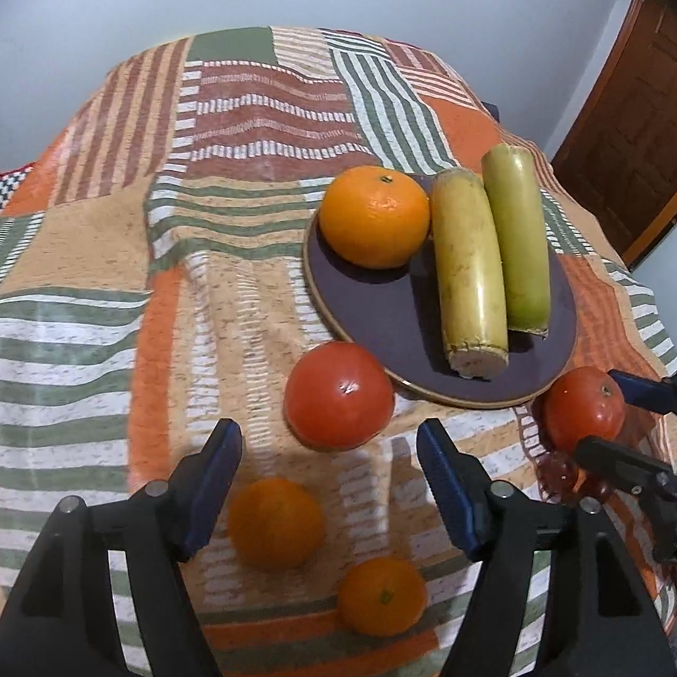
Operator: Please say whether the small orange at (276, 522) appears left or right of the dark purple plate at (383, 322) in the photo.
Robot: left
Operator: Does the small orange at (276, 522) have to move farther from or closer to the camera to get to the dark purple plate at (383, 322)?
Robot: farther
Operator: For grasp planning: is the width of the red tomato at (338, 394) less than 0.03 m? Yes or no?
Robot: no
Operator: The spot occupied by the red tomato at (338, 394) is where the small orange at (276, 522) needs to end up; what move in the camera's left/right, up/down and forward/back directions gets it there? Measure in metres.
Robot: right by 0.022 m, then up by 0.044 m, then forward by 0.018 m
Operator: Should the small orange at (276, 522) go down or up in the frame in order to reach the dark purple plate at (383, 322)?
Robot: up
